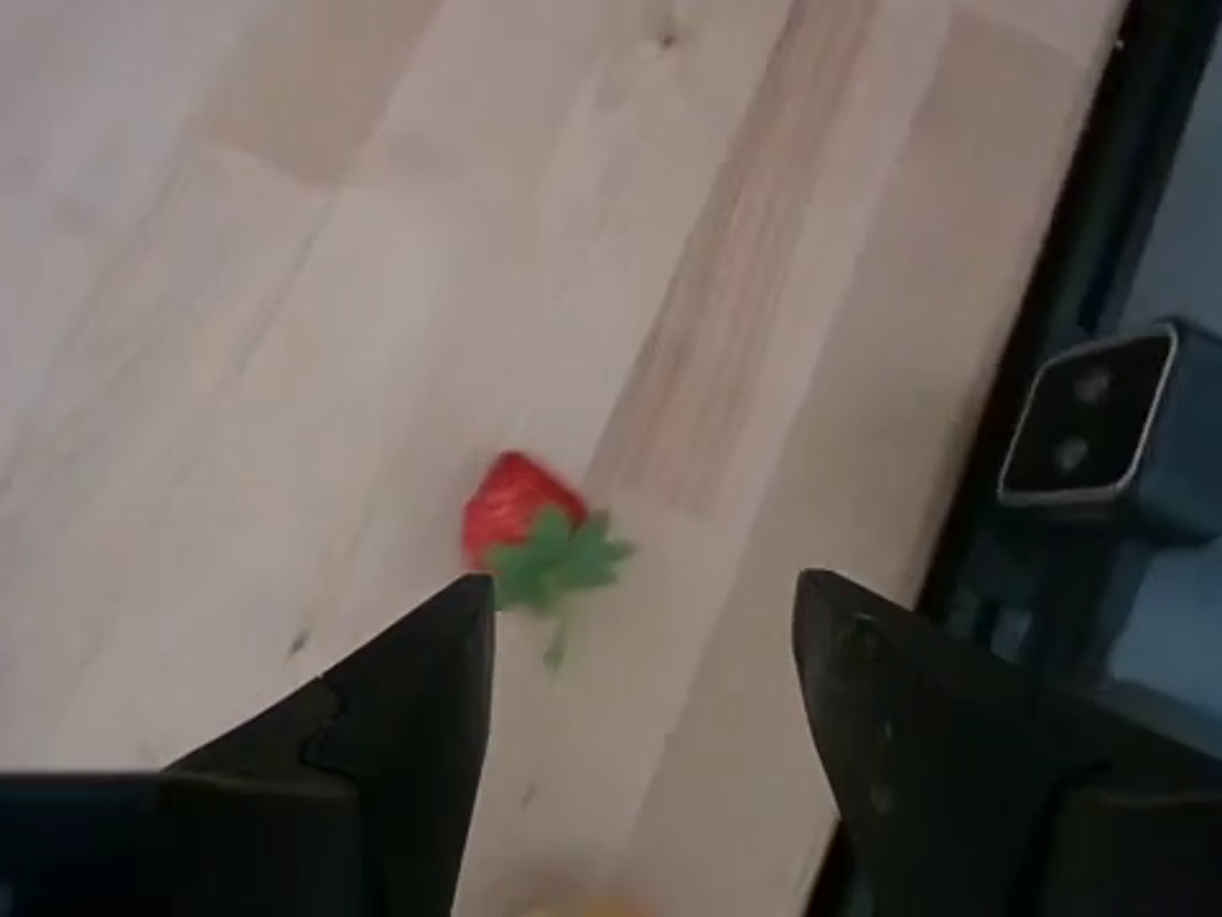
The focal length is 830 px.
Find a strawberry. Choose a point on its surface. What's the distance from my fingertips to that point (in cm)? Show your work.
Where the fingertips would meet: pixel (626, 612), depth ≈ 11.0 cm
Strawberry: pixel (520, 518), depth ≈ 17.5 cm
Ahead = object depth - fingertip depth = 17.5 - 11.0 = 6.5 cm
Right of the fingertips ≈ -1.6 cm
Down from the fingertips ≈ -0.8 cm
Total distance = √(ahead² + right² + down²) = √(6.5² + (-1.6)² + (-0.8)²) = 6.7 cm
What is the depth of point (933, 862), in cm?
7.0
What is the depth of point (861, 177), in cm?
22.9
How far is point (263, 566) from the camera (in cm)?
19.2
